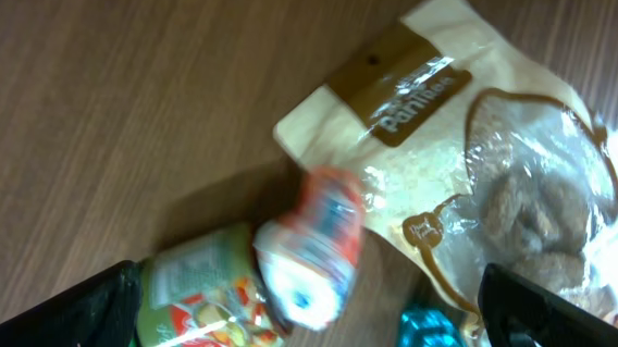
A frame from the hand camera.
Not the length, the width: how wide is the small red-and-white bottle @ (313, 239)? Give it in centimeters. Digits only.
5
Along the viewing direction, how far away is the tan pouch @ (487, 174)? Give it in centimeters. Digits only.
20
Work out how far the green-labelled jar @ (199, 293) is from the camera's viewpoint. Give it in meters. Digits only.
0.16
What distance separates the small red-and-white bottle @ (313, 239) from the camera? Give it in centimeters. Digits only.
16
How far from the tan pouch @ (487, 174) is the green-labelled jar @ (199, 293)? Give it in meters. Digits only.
0.17
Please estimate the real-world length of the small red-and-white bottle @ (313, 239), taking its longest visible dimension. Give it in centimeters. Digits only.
8
